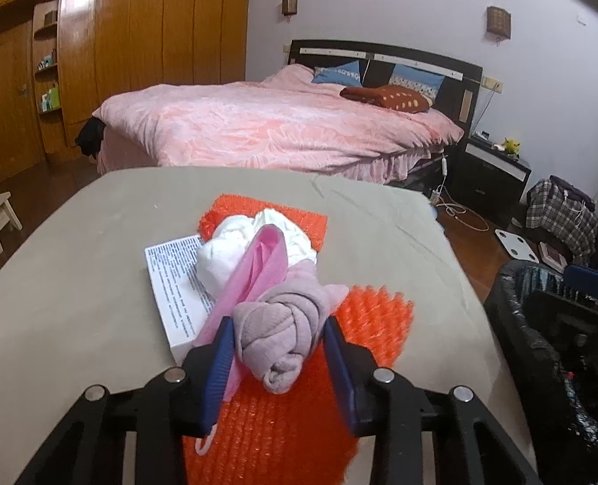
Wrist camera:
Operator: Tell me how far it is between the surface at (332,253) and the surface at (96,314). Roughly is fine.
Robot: 23 centimetres
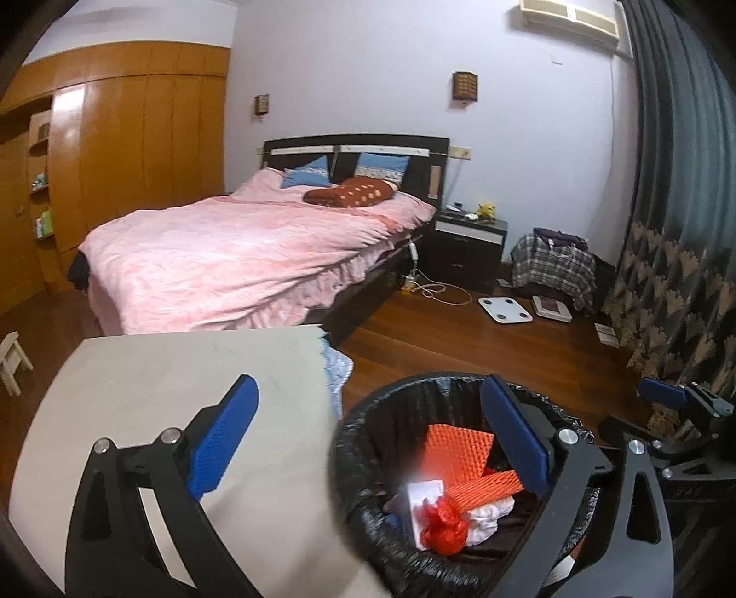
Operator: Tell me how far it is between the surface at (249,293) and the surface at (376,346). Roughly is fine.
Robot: 70 centimetres
